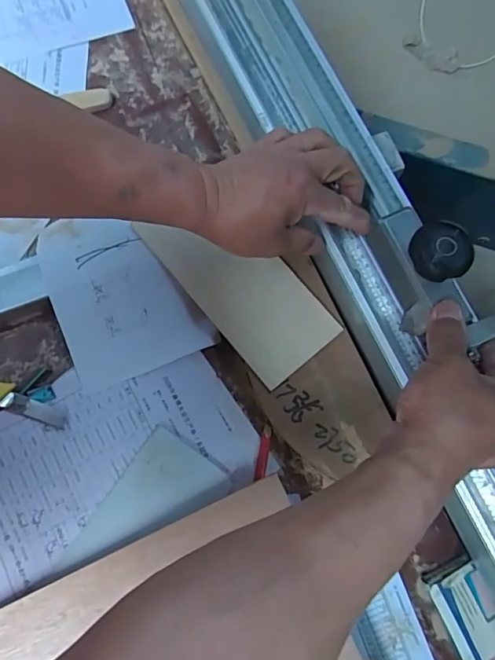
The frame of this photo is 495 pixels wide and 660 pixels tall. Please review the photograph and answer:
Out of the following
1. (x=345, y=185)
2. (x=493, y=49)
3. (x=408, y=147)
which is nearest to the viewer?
(x=345, y=185)

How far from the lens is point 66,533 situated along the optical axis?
471 millimetres

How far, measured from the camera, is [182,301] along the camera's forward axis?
0.506m

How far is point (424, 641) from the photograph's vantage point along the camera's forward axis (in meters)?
0.469

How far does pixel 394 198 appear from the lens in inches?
17.93

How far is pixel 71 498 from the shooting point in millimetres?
479

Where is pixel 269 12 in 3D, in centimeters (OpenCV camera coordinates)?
(2.4, -33.6, 50.0)

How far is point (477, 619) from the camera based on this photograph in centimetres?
45.0

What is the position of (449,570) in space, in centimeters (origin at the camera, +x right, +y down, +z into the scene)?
(19.9, 23.7, 46.7)

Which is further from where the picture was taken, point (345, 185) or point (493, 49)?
point (493, 49)

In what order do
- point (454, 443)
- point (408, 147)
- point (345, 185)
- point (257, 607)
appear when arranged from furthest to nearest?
point (408, 147)
point (345, 185)
point (454, 443)
point (257, 607)

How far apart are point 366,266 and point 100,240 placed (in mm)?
279

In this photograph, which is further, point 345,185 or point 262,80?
point 262,80

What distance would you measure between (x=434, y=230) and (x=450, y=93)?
5.091 ft

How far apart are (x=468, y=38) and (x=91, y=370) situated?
164.2cm

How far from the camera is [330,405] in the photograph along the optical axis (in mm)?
485

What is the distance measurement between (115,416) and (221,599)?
0.984ft

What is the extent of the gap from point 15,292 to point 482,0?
1.660 metres

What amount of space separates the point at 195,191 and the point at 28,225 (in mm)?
296

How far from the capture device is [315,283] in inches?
19.26

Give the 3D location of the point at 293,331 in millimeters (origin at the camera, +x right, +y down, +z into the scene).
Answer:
(48, 1, 493)

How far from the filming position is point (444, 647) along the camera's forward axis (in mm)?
469

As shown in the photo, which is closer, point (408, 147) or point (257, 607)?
point (257, 607)
